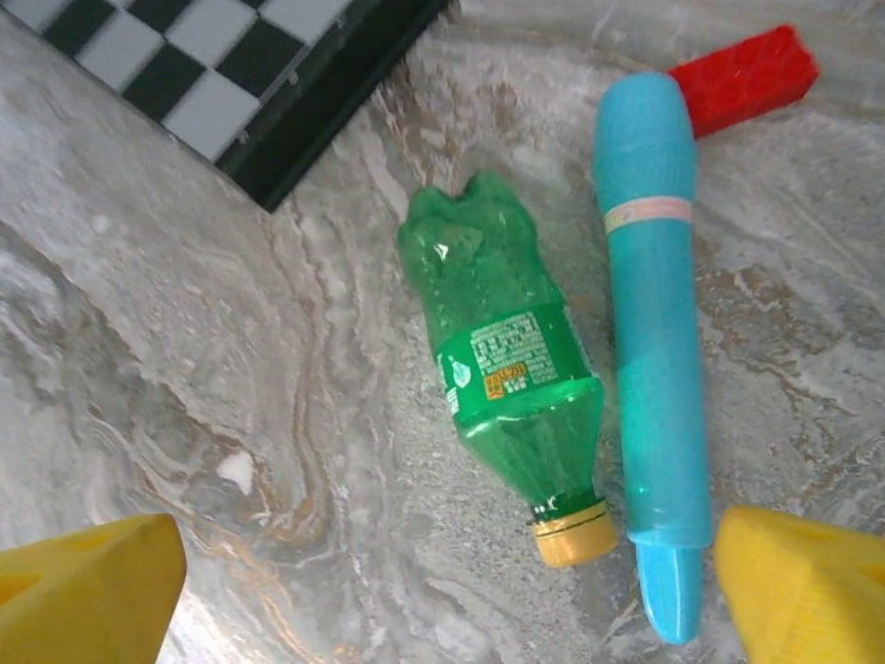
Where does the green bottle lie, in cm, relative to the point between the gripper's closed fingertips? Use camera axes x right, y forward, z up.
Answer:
(2.7, 10.1, 1.6)
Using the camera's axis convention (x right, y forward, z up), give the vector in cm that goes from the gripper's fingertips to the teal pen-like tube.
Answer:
(8.3, 13.3, 11.2)
